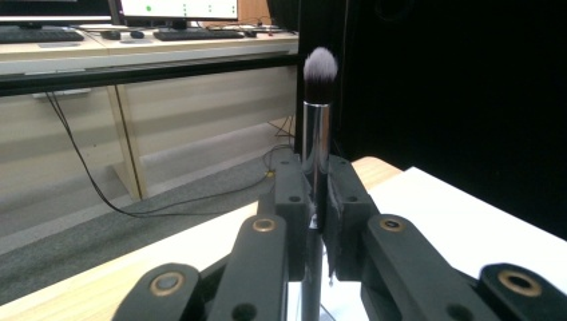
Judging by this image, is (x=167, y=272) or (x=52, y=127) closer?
(x=167, y=272)

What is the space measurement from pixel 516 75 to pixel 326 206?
1013 mm

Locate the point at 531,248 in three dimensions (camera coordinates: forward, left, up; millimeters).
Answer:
(410, -352, -125)

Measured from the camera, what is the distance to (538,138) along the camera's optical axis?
2.687ft

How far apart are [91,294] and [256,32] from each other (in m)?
1.579

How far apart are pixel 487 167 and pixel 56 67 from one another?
147.1 centimetres

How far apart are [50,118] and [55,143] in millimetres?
103

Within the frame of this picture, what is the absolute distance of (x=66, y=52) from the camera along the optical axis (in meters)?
0.987

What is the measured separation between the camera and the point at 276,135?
217.7 centimetres

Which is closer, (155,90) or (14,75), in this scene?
(14,75)

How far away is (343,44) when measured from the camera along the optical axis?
4.268 ft

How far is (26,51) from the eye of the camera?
0.927m

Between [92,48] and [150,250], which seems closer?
[150,250]

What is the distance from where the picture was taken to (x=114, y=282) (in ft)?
1.130

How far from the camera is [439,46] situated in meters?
0.985

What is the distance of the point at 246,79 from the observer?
157.8 centimetres

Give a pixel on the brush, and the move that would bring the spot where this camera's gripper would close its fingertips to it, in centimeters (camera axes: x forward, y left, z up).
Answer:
[316,126], offset (-2.9, 0.0, 1.7)

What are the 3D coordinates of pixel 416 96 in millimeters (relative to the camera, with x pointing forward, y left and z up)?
(1108, -507, 244)
